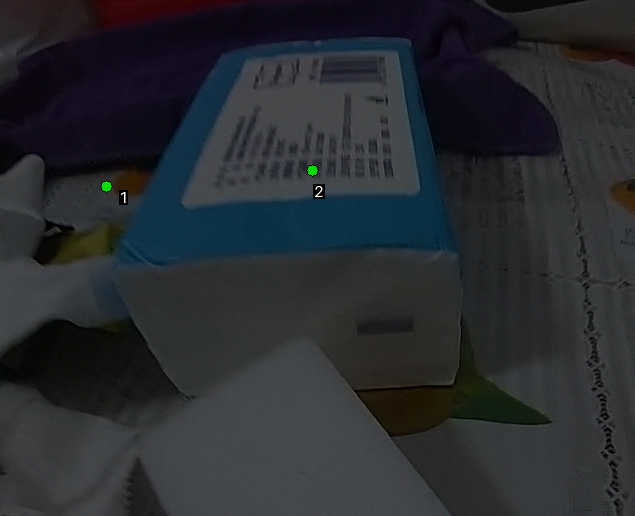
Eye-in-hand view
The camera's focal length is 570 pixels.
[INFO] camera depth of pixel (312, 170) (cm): 16
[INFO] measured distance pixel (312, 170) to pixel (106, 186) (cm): 18
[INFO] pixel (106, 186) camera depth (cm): 29
